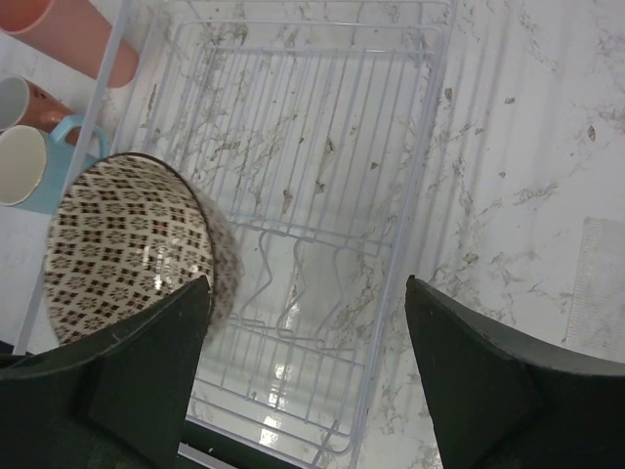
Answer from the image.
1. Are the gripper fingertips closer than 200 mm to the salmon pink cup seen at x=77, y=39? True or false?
False
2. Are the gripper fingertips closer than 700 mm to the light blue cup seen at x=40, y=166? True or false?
True
